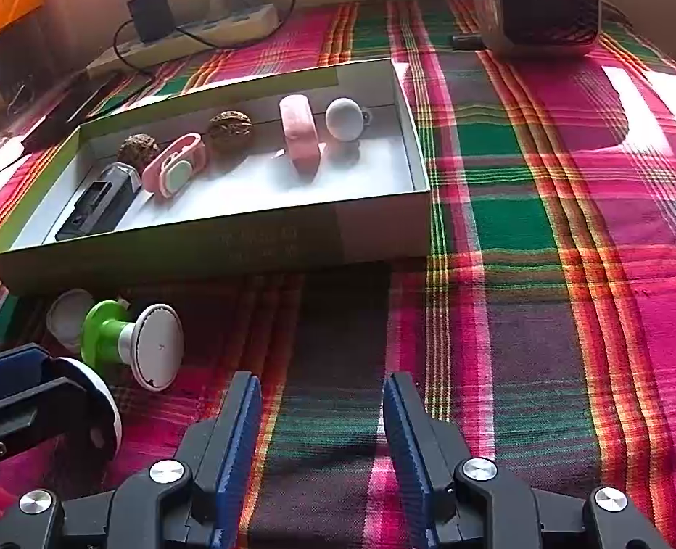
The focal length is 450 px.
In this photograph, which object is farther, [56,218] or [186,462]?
[56,218]

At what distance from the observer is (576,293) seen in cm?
16.7

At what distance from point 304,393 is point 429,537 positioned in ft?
0.312

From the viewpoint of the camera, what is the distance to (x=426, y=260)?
7.57 inches

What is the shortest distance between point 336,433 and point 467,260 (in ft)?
0.302

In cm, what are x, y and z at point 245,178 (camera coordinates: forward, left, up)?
(25.5, 5.4, 5.6)

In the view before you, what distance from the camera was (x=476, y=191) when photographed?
218mm

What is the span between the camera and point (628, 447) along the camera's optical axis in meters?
0.119

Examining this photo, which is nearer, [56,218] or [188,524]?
[188,524]

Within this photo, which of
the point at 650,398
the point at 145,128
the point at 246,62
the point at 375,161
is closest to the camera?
the point at 650,398

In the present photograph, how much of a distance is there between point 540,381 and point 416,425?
7.6 cm

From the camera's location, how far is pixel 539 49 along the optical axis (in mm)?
311

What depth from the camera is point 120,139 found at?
30.2cm

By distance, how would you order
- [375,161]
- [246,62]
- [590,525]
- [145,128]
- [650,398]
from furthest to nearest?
[246,62] > [145,128] > [375,161] > [650,398] > [590,525]

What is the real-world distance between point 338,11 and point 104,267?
455mm

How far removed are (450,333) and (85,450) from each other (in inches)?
6.08

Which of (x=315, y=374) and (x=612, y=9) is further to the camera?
(x=612, y=9)

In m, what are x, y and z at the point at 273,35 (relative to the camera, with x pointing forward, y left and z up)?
(0.457, 0.071, 0.275)

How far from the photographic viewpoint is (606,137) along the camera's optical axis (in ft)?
0.781

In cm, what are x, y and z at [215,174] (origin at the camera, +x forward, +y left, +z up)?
(26.4, 7.6, 6.2)

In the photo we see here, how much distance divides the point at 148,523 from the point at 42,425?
88mm

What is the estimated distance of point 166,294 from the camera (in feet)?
0.665

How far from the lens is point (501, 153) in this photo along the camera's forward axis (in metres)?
0.238
